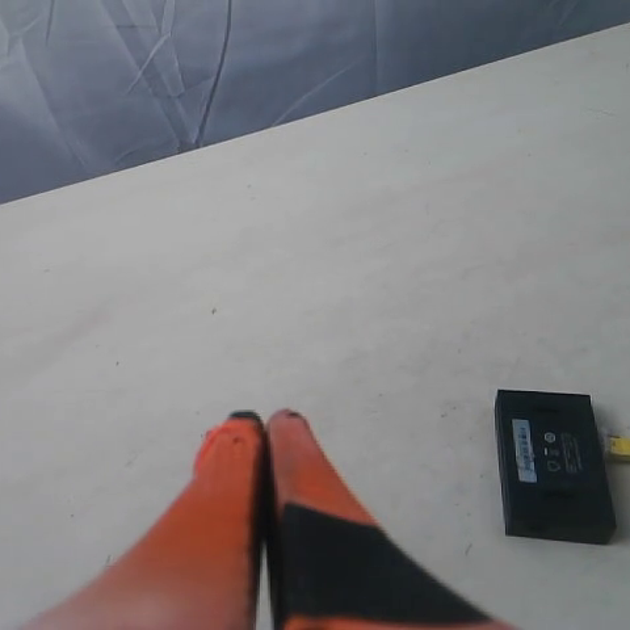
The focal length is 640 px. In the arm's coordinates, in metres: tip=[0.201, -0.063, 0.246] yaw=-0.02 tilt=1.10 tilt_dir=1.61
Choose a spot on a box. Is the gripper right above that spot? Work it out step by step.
Box: pixel (554, 463)
Going straight down, the gripper lands: below the image
Offset right in the image: about 0.136 m
Offset up in the image: about 0.115 m
Image right, in the arm's axes = (cos(yaw), sin(yaw)) = (cos(-0.02), sin(-0.02)) = (1.000, -0.020)
Image up, in the arm's axes = (-sin(yaw), cos(yaw)) = (0.020, 1.000)
Move = offset right * image right + offset up * image up = 0.136 * (1.000, -0.020) + 0.115 * (0.020, 1.000) = (0.138, 0.112) m
Target = tip + move = (0.201, -0.063) + (0.138, 0.112) = (0.339, 0.049) m
Distance to move = sqrt(0.138^2 + 0.112^2) = 0.178 m
Lined up (within 0.02 m)? 0.178 >= 0.02, so no
